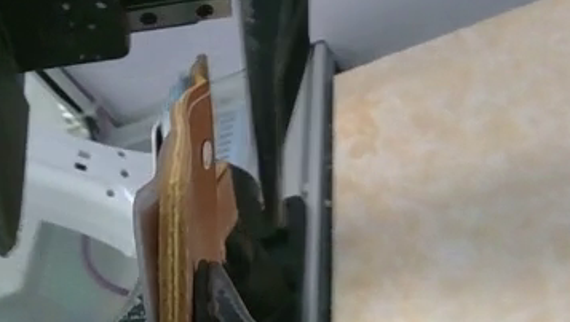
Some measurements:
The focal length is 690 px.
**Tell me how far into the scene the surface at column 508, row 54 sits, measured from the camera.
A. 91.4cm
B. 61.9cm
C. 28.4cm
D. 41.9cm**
B

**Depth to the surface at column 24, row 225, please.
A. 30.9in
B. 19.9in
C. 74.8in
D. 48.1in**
A

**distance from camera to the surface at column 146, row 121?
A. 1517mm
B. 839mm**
B

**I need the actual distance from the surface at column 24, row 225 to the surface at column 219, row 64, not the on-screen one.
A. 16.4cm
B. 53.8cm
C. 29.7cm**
C

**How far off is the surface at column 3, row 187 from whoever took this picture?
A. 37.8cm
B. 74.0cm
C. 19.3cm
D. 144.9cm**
C

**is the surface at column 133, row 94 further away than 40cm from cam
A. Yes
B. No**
A

